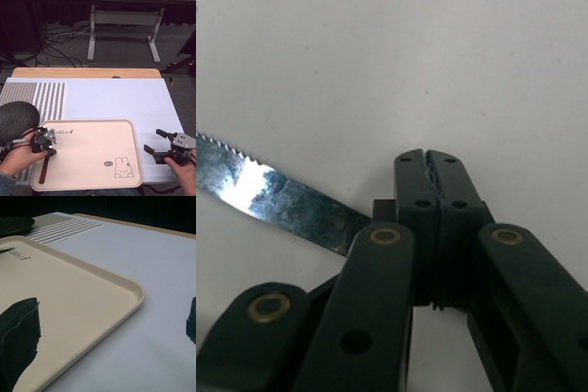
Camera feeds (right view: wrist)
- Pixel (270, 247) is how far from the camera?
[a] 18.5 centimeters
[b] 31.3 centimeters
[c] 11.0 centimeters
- [c]
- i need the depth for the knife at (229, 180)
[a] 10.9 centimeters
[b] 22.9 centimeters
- [a]
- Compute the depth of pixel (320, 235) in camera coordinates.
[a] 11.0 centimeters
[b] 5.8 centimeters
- [a]
